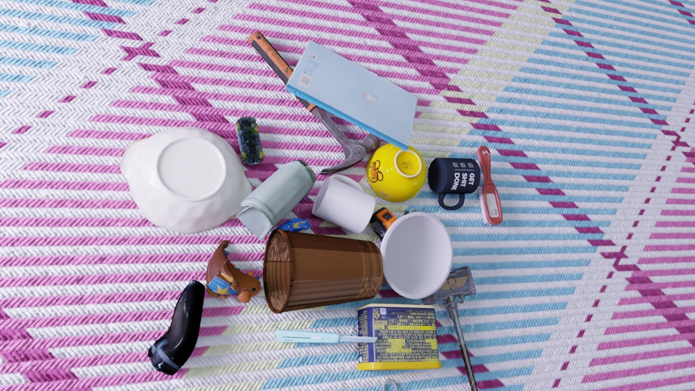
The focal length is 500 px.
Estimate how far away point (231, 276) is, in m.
0.776
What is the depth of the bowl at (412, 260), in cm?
87.5
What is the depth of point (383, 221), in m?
0.896
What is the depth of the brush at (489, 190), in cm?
104.2
